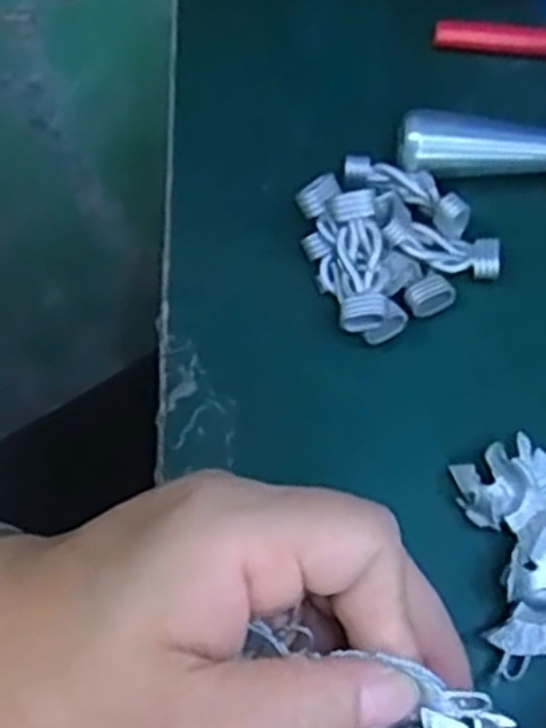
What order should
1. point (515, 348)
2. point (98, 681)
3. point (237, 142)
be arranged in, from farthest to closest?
point (237, 142) > point (515, 348) > point (98, 681)

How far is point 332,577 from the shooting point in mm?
199

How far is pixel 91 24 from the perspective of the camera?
1243 mm

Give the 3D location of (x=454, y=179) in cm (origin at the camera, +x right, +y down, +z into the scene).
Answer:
(6.2, -6.2, 33.2)

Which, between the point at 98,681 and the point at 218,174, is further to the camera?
the point at 218,174

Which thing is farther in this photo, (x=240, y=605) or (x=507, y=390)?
(x=507, y=390)

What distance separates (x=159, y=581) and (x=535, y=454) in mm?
147

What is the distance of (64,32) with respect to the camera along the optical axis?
49.07 inches

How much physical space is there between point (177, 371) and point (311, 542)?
131 mm

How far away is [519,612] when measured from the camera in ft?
0.912

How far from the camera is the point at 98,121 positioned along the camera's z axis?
3.892ft

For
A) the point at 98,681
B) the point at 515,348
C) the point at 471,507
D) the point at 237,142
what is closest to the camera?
the point at 98,681

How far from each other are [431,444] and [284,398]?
1.99 inches

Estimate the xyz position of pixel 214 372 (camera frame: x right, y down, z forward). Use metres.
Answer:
(-0.020, 0.003, 0.315)

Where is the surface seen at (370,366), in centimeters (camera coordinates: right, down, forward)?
(3.2, 0.1, 31.7)

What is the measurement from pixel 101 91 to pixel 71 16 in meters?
0.124

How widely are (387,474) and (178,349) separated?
0.265ft

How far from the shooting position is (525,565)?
0.278m

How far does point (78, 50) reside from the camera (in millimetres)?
1236

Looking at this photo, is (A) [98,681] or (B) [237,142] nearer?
(A) [98,681]

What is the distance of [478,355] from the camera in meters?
0.319

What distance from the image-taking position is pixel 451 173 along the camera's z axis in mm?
329
